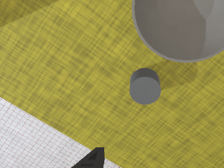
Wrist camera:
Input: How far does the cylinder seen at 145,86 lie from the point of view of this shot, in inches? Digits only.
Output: 13.9
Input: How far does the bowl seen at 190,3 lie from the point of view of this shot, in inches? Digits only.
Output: 12.7
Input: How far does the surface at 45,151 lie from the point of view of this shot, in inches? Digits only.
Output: 54.2
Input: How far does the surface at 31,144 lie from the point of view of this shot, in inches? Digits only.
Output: 53.7
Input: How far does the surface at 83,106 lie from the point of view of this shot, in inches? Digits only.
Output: 16.0
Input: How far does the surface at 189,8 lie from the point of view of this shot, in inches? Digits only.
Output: 12.8
